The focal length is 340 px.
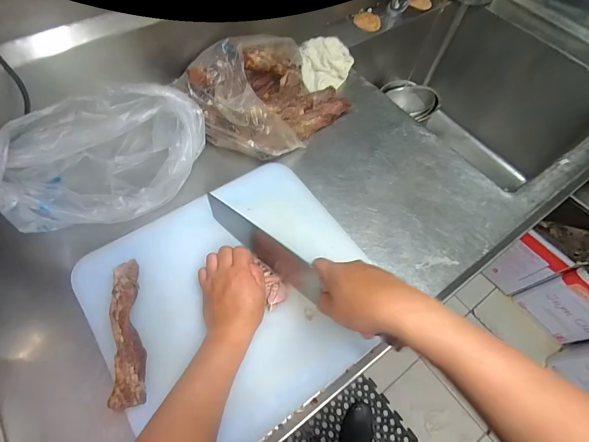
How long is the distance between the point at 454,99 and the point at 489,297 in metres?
0.797

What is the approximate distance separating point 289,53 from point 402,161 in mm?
327

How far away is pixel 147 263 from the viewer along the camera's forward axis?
52.2 cm

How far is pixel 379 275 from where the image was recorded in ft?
1.151

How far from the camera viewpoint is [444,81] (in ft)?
4.064

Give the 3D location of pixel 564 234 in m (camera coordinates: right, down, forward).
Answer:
(0.932, 0.047, 1.250)

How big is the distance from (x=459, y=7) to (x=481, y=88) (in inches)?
10.99

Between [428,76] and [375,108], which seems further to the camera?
[428,76]

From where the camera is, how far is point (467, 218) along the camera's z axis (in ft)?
2.111

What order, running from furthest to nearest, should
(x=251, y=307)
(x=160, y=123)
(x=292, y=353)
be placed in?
(x=160, y=123), (x=292, y=353), (x=251, y=307)

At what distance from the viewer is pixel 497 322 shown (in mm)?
1417

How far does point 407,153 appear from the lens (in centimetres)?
70.3

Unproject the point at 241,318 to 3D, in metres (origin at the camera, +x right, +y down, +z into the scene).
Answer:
(-0.069, 0.123, 0.423)

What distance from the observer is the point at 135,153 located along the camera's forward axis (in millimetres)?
623

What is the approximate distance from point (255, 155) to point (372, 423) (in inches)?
41.09

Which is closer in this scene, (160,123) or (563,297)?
(160,123)

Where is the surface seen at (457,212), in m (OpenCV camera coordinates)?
(0.296, -0.015, 0.648)

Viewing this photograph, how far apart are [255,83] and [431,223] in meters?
0.434

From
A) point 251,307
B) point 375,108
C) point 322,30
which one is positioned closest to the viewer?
point 251,307

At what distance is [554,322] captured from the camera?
1.331 metres

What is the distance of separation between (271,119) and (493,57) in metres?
0.892

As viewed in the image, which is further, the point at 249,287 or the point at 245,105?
the point at 245,105

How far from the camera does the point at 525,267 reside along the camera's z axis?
4.345 feet
